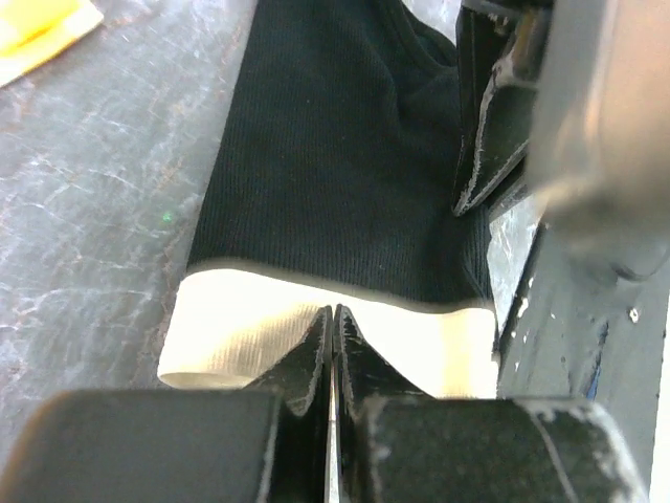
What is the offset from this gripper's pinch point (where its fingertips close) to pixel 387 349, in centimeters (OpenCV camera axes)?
(1.9, 1.8, 0.5)

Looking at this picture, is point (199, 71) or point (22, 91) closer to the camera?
point (22, 91)

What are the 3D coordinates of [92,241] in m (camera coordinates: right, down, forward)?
(-0.094, -0.004, 0.155)

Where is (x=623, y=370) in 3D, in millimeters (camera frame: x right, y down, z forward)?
(170, 70, 244)

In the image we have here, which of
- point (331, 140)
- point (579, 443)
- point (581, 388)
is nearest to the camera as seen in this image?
point (579, 443)

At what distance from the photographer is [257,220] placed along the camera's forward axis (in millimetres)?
156

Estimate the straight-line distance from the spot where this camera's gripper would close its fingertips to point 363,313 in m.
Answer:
0.012

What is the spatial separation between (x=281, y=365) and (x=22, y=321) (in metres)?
0.111

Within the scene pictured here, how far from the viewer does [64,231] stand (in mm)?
152

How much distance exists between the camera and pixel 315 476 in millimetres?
62

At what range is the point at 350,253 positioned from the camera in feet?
0.528

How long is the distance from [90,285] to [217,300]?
0.176 feet

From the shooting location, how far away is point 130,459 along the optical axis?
0.030 meters

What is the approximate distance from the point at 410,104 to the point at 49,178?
165 mm

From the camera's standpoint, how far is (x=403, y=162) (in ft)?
0.635

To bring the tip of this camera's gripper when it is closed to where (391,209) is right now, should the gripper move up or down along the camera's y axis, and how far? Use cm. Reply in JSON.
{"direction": "up", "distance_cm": 3.8}

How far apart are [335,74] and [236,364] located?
15.1cm

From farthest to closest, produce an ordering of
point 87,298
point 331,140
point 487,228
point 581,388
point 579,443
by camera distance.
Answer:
point 581,388
point 331,140
point 487,228
point 87,298
point 579,443

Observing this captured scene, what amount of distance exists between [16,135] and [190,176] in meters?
0.064

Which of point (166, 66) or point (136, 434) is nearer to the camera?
point (136, 434)

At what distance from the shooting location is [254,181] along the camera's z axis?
0.165 metres

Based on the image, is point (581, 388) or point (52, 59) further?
point (581, 388)

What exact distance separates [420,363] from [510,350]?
8.8 cm

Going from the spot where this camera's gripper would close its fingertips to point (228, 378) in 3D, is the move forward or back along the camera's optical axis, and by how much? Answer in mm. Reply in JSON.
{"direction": "back", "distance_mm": 18}

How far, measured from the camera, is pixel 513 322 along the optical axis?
0.741ft

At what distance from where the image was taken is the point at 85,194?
0.158 metres

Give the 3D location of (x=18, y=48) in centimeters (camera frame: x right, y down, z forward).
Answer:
(-12.3, -7.8, 15.5)
